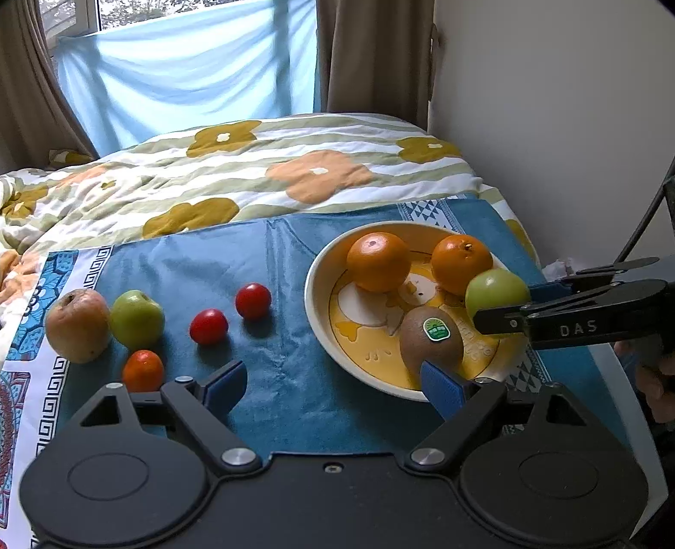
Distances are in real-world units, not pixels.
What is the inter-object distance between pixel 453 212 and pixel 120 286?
1.412ft

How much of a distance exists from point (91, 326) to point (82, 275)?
0.531ft

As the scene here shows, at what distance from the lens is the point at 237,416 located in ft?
0.717

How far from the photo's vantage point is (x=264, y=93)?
1.364 metres

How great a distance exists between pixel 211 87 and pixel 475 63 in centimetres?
116.5

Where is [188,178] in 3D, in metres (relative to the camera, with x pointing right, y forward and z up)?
(-0.453, 0.878, 0.299)

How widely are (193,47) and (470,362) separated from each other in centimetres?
161.4

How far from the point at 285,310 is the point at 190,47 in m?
1.493

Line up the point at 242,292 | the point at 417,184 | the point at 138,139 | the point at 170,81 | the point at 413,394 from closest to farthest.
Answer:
the point at 413,394 < the point at 242,292 < the point at 417,184 < the point at 170,81 < the point at 138,139

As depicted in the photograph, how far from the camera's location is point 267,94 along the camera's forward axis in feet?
4.506

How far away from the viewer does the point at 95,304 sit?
0.230 meters

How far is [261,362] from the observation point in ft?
0.833

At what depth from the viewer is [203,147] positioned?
1024mm

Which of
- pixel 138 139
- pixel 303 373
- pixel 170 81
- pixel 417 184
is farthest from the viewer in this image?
pixel 138 139

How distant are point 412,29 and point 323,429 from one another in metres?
1.536

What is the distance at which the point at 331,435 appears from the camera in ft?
0.684

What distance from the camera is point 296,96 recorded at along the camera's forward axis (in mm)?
1421

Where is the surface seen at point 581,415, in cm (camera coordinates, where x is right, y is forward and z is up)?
(6.8, 6.3, -3.8)

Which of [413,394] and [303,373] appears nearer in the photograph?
[413,394]

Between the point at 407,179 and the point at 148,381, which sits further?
the point at 407,179

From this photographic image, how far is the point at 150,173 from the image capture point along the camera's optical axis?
91.6cm

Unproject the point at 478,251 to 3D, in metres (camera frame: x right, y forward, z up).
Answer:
(0.130, 0.276, 0.023)

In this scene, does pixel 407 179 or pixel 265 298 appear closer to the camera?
pixel 265 298
